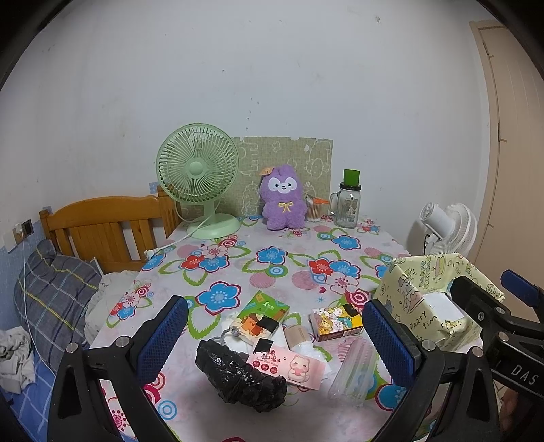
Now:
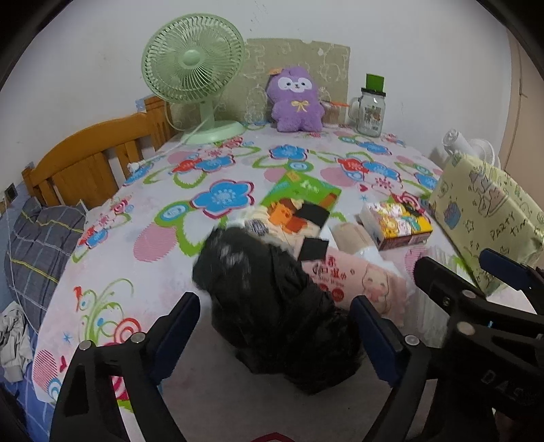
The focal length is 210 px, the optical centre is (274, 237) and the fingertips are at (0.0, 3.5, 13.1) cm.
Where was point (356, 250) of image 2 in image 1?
[296, 344]
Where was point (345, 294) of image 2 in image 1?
[278, 370]
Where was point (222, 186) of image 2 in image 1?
[219, 287]
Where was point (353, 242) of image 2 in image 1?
[295, 339]
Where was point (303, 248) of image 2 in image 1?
[257, 345]
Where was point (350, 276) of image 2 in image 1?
[283, 361]
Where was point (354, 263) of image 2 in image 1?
[287, 354]
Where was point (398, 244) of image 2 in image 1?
[333, 337]
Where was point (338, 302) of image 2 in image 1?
[273, 373]
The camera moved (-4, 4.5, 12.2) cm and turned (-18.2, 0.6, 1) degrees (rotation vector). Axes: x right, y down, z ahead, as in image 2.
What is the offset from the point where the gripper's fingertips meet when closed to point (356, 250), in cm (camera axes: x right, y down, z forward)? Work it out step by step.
In image 1: (296, 344)
Lens distortion: noticeable, but triangulation still works here
With the camera's turn undone = (296, 344) rotated by (18.2, -0.6, -1) degrees = (293, 269)
Parallax in x = 293 - 356 = -63 px
Pixels from centre = 293 - 274 = 19 px
Depth = (focal length * move right - pixels from centre * move ahead) / parallax = (210 * (-4) - 19 * 12.2) / (-63) = (-840 - 231.8) / (-63) = -1071.8 / (-63) = 17.0 cm
Right of the camera ≈ 7.0 cm
Down from the camera ≈ 1.1 cm
From the fingertips = (right, down, depth) - fingertips = (7.0, 1.1, 17.0) - (0.0, 3.5, 13.1) = (7.0, -2.4, 3.9) cm
If I closed now, would that point be between the fingertips? no
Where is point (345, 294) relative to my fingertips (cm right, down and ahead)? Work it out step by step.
In image 1: (278, 370)
Lens distortion: noticeable, but triangulation still works here
With the camera's turn undone = (278, 370) rotated by (18.2, -0.6, -1) degrees = (277, 290)
Parallax in x = 277 - 345 = -68 px
Pixels from centre = 277 - 274 = 3 px
Depth = (focal length * move right - pixels from centre * move ahead) / parallax = (210 * (-4) - 3 * 12.2) / (-68) = (-840 - 36.6) / (-68) = -876.6 / (-68) = 12.9 cm
Right of the camera ≈ 4.7 cm
Down from the camera ≈ 3.7 cm
From the fingertips = (right, down, depth) - fingertips = (4.7, 3.7, 12.9) - (0.0, 3.5, 13.1) = (4.7, 0.2, -0.2) cm
If I closed now, would that point be between the fingertips? maybe
